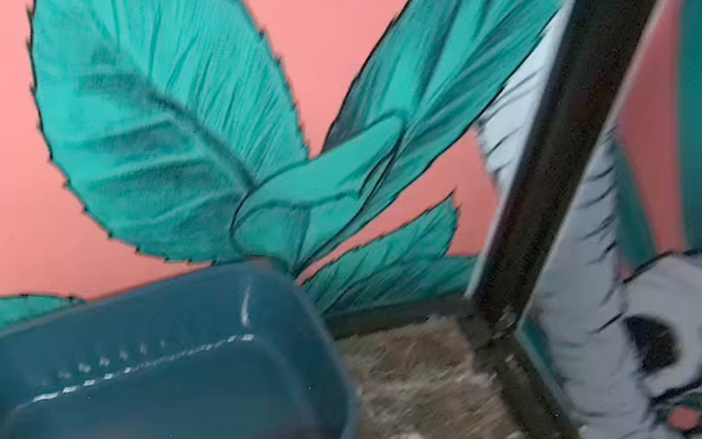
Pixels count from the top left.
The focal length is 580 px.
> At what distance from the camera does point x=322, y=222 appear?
16.5 in.
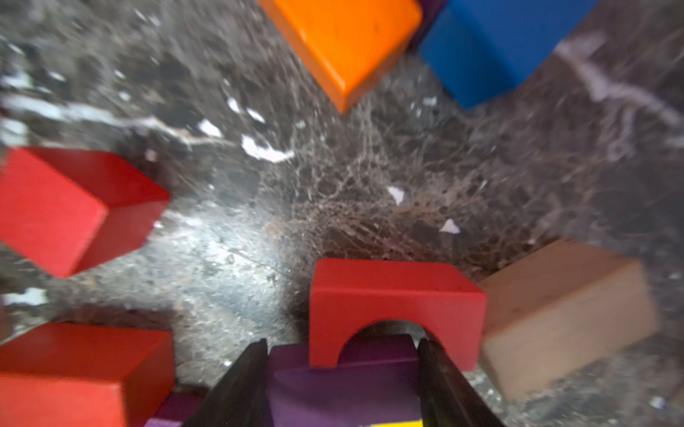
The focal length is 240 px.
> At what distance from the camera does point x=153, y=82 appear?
3.7 in.
